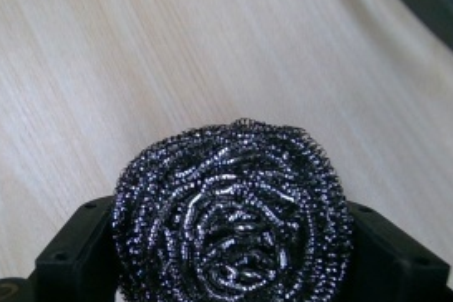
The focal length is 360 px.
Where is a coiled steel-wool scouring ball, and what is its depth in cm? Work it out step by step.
Position in the image: (233, 218)
Opposite edges: (119, 256), (350, 228)
Apparent size = √((350 - 119)² + (256 - 228)²) = 233 px
Real size ≈ 4.5 cm
Distance from the camera = focal length · real size / apparent size = 360 · 4.5 / 233 = 7.0 cm
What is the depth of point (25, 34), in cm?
14.7
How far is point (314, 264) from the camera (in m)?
0.066
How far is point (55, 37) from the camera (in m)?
0.146
